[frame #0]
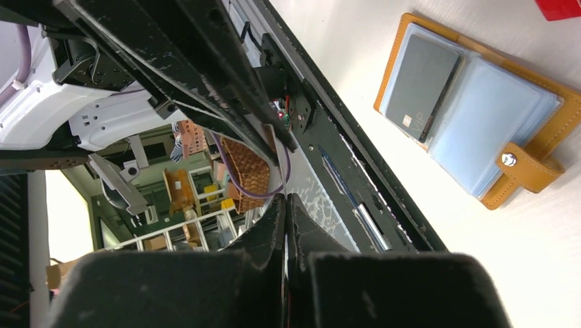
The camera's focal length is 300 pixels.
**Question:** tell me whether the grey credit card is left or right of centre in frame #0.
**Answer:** Right.

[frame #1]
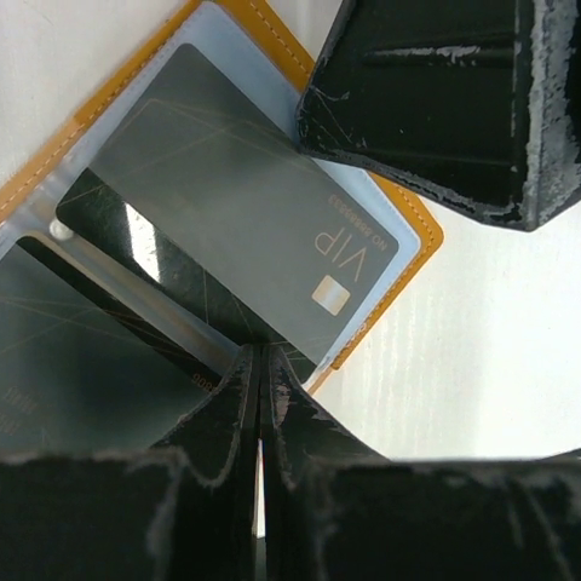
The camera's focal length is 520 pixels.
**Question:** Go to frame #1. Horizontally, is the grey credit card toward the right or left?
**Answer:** Left.

